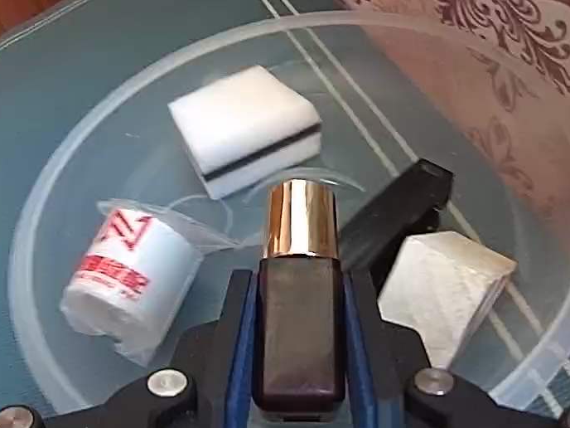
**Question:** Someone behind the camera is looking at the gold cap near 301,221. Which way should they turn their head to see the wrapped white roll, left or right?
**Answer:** Left.

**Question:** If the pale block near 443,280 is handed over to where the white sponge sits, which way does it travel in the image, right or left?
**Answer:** Left.

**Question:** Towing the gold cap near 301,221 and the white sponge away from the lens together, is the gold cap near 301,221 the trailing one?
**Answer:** Yes.

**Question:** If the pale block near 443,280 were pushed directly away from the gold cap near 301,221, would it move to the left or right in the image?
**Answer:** Right.

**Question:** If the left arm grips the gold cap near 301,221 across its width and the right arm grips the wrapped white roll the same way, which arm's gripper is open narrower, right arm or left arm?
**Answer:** Left arm.

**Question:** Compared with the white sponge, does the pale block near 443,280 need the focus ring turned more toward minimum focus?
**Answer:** Yes.

